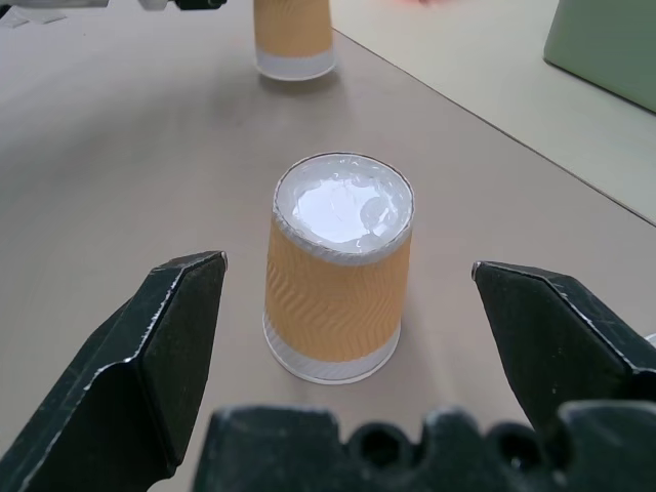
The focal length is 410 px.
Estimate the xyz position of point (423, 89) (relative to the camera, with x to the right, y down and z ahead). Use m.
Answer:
(0.098, -0.151, 0.389)

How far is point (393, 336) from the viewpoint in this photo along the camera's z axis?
19.2 cm

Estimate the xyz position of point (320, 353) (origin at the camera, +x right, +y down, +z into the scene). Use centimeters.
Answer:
(-0.1, 4.7, 17.8)

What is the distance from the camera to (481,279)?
0.100 m

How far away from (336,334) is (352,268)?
0.037 metres

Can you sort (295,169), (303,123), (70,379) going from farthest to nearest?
(303,123), (295,169), (70,379)

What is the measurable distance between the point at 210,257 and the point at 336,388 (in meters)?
0.125

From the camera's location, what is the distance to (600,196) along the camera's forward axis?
0.299 metres

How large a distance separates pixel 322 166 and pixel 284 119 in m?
0.187

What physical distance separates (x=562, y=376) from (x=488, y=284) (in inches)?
1.18

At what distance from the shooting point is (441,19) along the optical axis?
1.652 feet

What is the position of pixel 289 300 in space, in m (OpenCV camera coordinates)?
(-0.014, 0.023, 0.170)

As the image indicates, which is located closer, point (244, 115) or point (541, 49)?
point (244, 115)

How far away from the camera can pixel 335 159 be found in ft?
0.568

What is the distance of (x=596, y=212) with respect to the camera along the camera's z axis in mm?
286

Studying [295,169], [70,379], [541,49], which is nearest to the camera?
[70,379]

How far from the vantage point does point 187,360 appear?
7.4 centimetres

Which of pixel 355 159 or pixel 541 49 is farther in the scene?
pixel 541 49

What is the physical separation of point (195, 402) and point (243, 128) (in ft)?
0.930

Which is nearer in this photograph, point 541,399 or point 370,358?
point 541,399

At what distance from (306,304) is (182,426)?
94 mm

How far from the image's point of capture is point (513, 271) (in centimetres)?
8.6

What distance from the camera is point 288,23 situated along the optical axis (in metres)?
0.319
